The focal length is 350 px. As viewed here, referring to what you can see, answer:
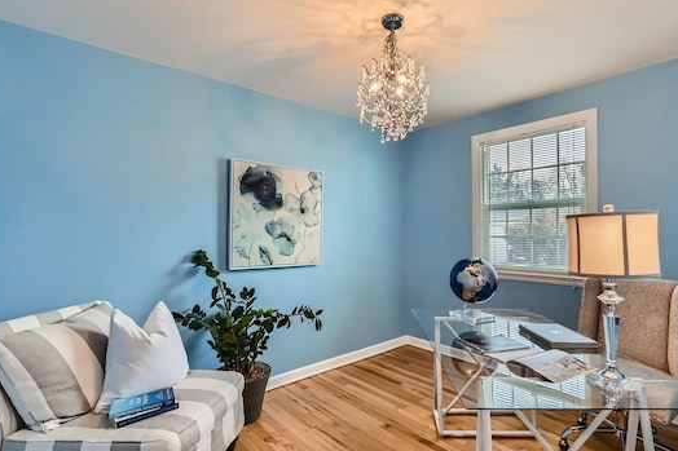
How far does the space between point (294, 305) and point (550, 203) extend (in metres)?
2.32

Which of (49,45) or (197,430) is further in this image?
(49,45)

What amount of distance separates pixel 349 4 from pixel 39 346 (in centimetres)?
212

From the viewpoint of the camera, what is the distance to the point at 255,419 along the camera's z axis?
235 centimetres

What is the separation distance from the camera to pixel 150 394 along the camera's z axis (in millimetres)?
1636

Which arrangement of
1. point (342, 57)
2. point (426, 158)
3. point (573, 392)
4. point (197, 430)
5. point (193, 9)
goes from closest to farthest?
point (573, 392) < point (197, 430) < point (193, 9) < point (342, 57) < point (426, 158)

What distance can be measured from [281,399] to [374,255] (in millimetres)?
1639

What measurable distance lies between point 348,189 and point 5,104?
7.82 ft

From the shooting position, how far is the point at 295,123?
3057 mm

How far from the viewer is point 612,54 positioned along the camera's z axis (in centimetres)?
216

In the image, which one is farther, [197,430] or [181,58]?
[181,58]

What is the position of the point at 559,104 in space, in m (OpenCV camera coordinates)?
(1.80, -0.99, 2.75)

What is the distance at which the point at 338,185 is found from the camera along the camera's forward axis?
131 inches

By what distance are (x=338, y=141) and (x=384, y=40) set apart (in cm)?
138

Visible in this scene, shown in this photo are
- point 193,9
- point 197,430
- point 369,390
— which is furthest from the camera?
point 369,390

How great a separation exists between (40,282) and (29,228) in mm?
304

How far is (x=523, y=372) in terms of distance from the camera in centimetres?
145

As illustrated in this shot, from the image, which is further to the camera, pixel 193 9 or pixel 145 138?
pixel 145 138

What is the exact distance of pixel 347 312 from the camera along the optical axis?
3.38m

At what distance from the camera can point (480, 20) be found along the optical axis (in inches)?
72.5

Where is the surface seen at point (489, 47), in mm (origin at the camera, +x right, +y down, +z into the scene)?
(935, -1098, 2106)

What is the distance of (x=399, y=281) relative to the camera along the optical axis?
12.7 ft

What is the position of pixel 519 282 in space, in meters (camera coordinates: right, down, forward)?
(1.60, 0.50, 2.97)
